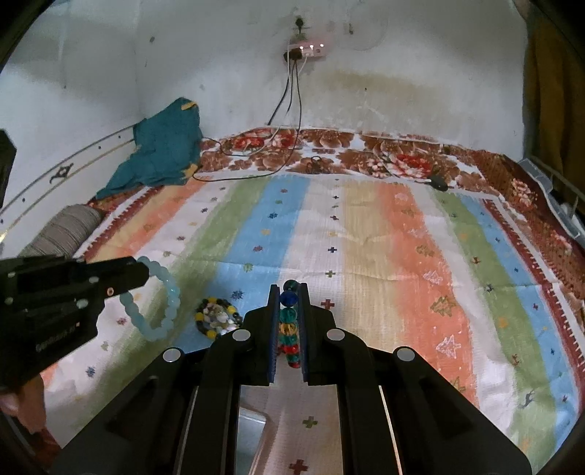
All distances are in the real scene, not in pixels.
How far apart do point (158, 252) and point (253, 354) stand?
0.446 m

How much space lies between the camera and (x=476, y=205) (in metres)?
0.526

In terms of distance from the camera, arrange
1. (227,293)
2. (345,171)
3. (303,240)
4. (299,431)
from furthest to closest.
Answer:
(345,171) > (303,240) > (227,293) > (299,431)

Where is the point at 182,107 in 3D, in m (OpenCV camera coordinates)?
(-0.542, -0.652, 0.879)

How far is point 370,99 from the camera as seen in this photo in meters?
0.758

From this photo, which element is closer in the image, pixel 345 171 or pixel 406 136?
pixel 345 171

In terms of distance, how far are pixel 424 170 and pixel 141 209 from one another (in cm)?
96.0

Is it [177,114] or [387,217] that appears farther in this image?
[177,114]

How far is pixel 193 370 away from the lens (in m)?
0.063

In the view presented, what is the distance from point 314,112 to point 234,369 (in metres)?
0.985

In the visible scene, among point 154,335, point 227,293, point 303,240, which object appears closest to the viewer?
point 154,335

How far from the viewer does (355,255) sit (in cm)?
39.1

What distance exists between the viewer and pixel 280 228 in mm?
477

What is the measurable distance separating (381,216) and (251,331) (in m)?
0.472

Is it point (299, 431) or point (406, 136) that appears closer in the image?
point (299, 431)

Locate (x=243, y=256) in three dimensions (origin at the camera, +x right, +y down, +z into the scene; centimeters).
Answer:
(-9.0, 3.3, 41.3)

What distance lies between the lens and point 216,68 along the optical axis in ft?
2.553

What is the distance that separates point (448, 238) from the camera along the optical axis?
416mm

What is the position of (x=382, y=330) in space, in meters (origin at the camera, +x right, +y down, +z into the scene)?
(0.123, 0.126, 0.272)

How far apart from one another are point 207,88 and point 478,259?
47.81 inches

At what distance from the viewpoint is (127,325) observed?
0.277 metres

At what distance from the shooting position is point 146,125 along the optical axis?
0.901 metres

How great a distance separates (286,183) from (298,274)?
354mm
